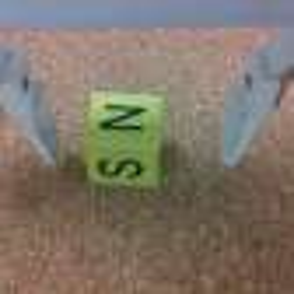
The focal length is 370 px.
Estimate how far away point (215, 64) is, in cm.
25.9
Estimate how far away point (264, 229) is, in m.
0.181
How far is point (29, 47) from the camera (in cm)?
26.5
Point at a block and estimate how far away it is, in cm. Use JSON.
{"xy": [124, 134], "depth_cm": 17.1}
